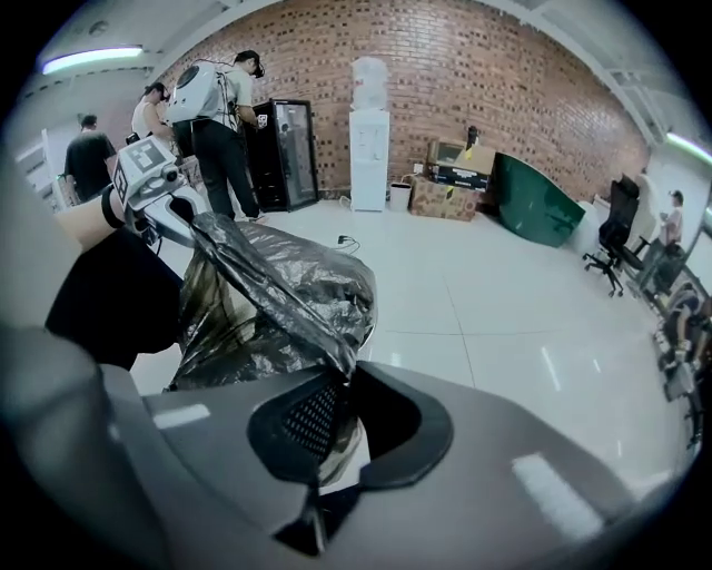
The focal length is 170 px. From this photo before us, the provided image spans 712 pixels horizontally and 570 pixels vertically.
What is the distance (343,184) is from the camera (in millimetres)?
1719

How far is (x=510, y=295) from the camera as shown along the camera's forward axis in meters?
0.714

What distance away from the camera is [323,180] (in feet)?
5.615

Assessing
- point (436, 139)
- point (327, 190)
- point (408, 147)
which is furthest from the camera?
point (327, 190)

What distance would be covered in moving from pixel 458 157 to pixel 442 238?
75.4cm

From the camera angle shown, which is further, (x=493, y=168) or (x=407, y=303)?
(x=493, y=168)

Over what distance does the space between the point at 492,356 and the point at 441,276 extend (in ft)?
1.506

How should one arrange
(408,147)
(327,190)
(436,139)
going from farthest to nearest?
(327,190) > (408,147) > (436,139)

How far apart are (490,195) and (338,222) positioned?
5.717 feet

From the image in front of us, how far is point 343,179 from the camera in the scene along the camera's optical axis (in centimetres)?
168.6

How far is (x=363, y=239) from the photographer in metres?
1.112

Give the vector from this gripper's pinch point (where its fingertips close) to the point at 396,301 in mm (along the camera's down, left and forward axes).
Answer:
(39, -185, 612)

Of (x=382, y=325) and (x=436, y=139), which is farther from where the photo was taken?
(x=436, y=139)

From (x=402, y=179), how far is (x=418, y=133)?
507mm

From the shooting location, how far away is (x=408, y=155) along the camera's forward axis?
1429 millimetres

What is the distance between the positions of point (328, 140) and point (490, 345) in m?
2.057

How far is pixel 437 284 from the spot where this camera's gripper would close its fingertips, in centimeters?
80.1

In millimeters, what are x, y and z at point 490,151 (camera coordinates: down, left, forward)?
(-1076, -1127, 975)

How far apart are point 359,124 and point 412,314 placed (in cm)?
138.8

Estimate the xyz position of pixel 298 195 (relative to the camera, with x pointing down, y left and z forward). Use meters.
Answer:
(-0.875, 0.589, 1.581)

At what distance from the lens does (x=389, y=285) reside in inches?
31.16

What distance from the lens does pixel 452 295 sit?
2.407 feet

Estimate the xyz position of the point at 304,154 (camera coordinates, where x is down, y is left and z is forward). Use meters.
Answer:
(-1.244, 0.508, 1.395)

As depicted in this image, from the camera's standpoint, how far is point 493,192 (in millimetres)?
1450

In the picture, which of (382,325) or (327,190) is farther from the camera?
(327,190)

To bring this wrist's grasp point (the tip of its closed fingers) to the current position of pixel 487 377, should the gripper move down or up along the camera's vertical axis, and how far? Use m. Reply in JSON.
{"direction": "down", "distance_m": 0.287}

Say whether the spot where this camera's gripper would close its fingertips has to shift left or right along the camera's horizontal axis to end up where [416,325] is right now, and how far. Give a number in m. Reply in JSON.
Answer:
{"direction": "right", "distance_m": 0.245}
